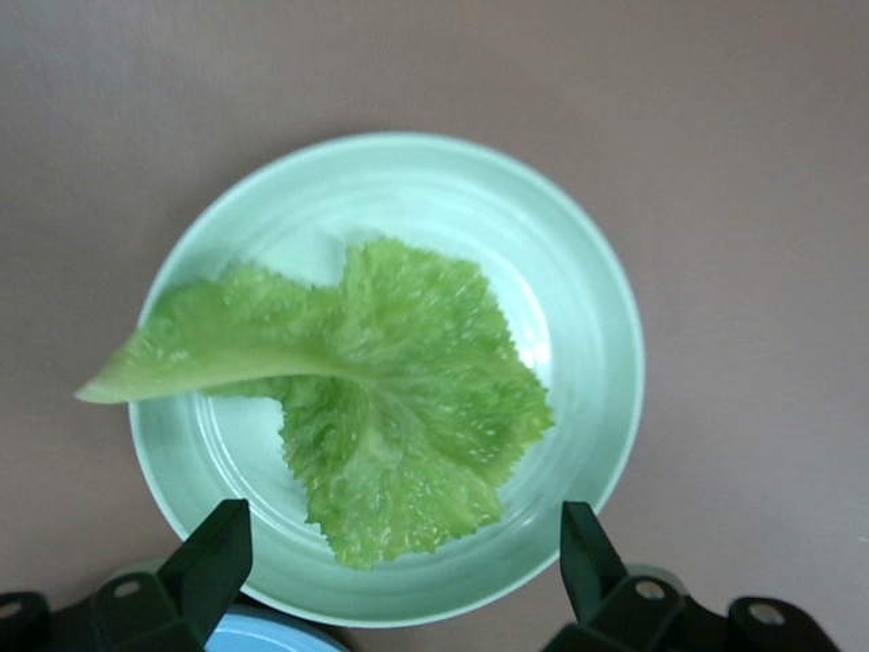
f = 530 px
* **fingertip move to the pale mint green plate at (x=448, y=196) (centimeters):** 1 right; 11 up; 5 forward
